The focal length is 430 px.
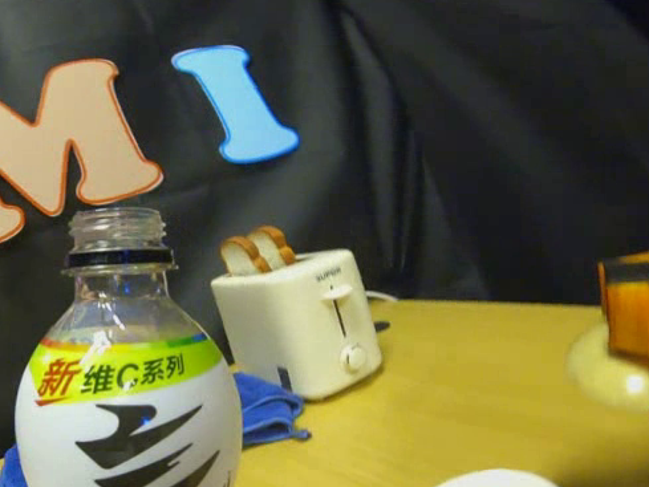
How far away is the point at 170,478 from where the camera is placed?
7.3 centimetres

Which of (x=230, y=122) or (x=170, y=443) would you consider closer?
(x=170, y=443)

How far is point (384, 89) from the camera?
2.983 ft

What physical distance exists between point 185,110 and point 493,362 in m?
0.675

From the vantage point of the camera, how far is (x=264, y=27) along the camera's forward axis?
34.55 inches

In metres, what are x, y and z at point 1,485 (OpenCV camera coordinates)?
(-0.311, 0.279, 0.269)

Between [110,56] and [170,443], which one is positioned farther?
[110,56]

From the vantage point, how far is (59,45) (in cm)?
60.9

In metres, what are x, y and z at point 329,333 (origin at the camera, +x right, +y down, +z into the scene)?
(0.008, 0.107, 0.448)

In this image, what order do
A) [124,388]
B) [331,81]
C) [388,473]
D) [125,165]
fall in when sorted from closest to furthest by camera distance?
[124,388], [388,473], [125,165], [331,81]

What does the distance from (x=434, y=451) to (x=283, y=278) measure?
0.241 meters

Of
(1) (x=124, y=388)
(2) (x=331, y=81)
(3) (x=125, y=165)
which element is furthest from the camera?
(2) (x=331, y=81)

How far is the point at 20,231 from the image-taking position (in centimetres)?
51.6

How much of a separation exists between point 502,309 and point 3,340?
81.2 centimetres

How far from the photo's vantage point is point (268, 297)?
439 millimetres

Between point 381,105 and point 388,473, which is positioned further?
point 381,105

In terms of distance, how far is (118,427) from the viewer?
0.231ft

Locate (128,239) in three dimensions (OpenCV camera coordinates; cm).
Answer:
(-4.8, -0.2, 9.8)

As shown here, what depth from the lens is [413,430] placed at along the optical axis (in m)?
0.352

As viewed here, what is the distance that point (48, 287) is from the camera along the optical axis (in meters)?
0.532

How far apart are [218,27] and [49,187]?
1.914ft

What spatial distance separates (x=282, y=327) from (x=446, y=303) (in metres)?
0.471

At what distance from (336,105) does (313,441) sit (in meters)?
0.740
